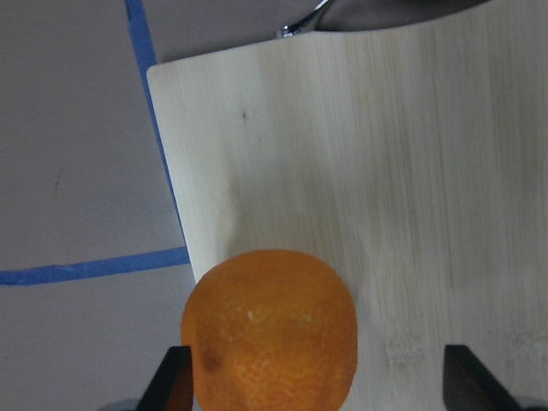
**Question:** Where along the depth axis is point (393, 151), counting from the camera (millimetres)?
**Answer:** 193 mm

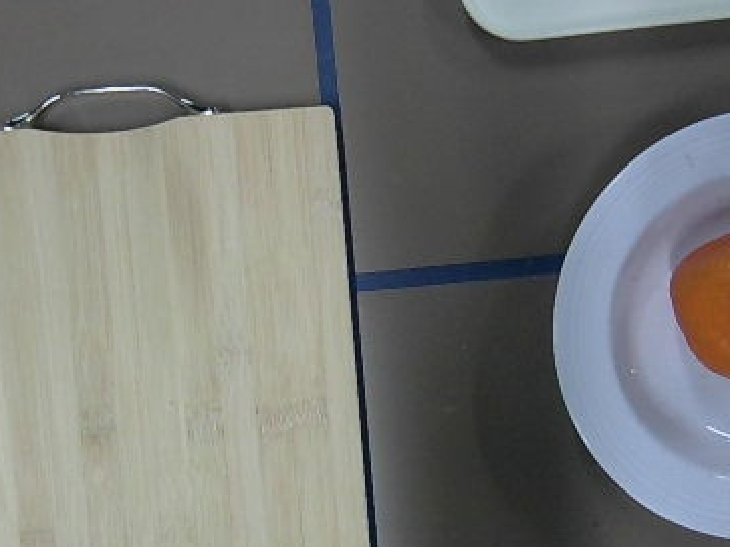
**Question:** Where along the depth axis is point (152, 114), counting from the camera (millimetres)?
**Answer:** 509 mm

